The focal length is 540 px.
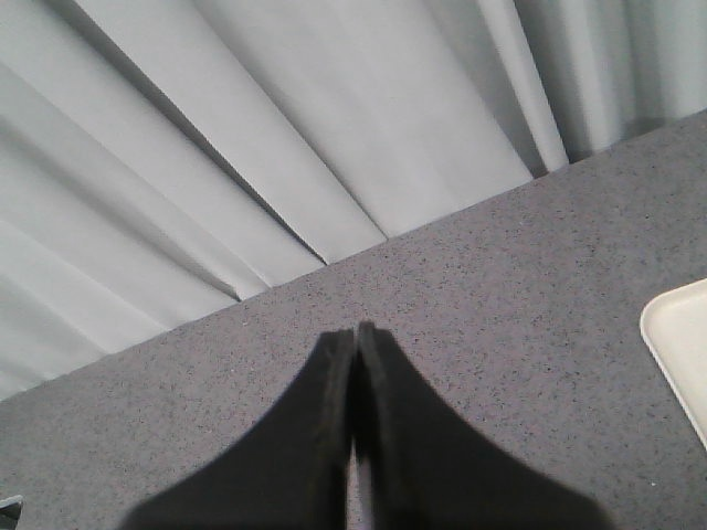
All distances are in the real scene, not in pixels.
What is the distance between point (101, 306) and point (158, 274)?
0.11 meters

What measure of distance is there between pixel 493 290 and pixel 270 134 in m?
0.28

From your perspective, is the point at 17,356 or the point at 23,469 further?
the point at 17,356

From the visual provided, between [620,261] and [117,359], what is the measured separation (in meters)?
0.69

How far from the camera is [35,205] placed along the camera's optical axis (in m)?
0.60

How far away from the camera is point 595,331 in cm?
49.4

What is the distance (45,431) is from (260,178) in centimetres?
51.9

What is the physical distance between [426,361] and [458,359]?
34 millimetres

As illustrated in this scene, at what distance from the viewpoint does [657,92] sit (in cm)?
60.5

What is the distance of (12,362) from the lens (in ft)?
2.67

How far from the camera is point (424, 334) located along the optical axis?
57.9 cm

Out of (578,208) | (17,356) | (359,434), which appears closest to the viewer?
(359,434)

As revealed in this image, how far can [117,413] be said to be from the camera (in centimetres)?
73.1

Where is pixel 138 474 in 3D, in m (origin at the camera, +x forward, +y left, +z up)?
(0.647, 0.255, -0.277)

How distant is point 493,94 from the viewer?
0.58 m

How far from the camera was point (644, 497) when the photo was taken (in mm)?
399

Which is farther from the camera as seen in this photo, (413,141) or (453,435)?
(413,141)

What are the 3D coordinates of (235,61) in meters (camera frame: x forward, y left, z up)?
(0.502, 0.109, 0.165)

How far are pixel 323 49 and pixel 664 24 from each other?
0.34 metres

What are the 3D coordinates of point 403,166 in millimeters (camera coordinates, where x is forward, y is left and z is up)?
(623, -57, 85)

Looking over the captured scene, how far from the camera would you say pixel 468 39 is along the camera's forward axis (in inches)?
21.19

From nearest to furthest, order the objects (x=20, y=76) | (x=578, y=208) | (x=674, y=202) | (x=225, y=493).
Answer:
(x=225, y=493)
(x=20, y=76)
(x=674, y=202)
(x=578, y=208)

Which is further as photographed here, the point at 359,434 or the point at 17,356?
the point at 17,356
